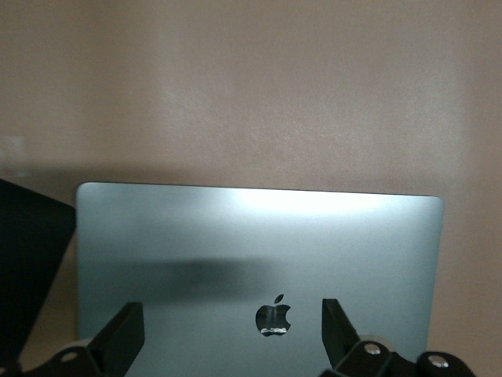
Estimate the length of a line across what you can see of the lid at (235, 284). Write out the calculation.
True span ≈ 30.5 cm
Edges: (77, 278), (432, 292)
Span in pixels = √((432 - 77)² + (292 - 278)²) = 355 px
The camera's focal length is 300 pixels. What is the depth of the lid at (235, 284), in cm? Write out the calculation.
Depth = focal length · true span / span in pixels = 300 · 30.5 / 355 = 25.8 cm
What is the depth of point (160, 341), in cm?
24.4
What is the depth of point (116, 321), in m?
0.128
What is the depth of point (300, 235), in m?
0.253
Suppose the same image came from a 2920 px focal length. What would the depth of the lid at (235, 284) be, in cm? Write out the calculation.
Depth = focal length · true span / span in pixels = 2920 · 30.5 / 355 = 250.9 cm
